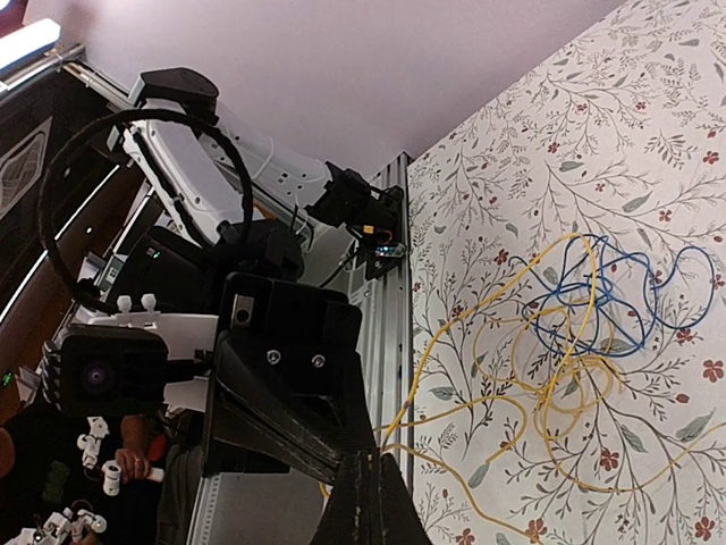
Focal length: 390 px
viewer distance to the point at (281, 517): 44 cm
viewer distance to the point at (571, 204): 36 cm
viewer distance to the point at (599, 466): 21 cm
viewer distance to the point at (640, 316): 25 cm
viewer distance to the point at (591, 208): 34 cm
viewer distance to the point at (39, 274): 308 cm
